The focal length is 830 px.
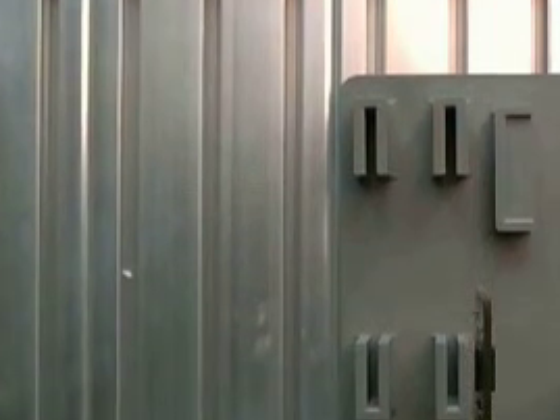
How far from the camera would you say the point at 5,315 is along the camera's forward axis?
42.5 cm

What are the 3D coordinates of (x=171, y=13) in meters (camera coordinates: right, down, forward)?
(-0.050, -0.095, 0.414)

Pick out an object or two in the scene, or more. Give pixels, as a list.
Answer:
- stick [484, 379]

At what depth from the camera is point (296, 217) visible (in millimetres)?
401

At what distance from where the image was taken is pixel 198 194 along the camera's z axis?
1.343 feet

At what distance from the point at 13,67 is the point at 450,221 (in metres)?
0.22

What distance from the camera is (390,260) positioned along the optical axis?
387 millimetres

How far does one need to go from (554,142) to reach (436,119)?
2.38 inches

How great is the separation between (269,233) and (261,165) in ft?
0.11

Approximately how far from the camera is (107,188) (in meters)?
0.42

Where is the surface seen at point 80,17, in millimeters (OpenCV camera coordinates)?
(-94, -93, 421)

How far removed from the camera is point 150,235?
413 millimetres

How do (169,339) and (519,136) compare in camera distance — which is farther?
(169,339)

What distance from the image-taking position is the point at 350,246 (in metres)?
0.39

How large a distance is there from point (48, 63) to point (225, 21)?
8.9 cm

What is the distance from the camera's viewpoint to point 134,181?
41.5 centimetres
